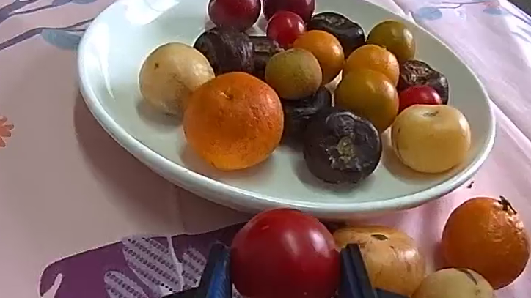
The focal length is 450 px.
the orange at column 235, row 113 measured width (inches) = 2
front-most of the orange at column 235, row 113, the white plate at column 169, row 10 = orange
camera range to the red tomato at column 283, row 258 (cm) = 11
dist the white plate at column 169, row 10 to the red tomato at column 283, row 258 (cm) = 25
